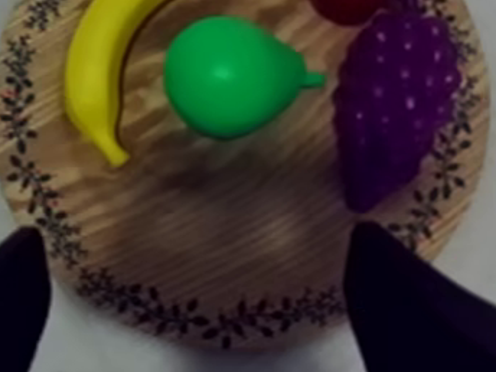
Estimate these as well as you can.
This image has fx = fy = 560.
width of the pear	2.5 inches.
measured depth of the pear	10.9 inches.
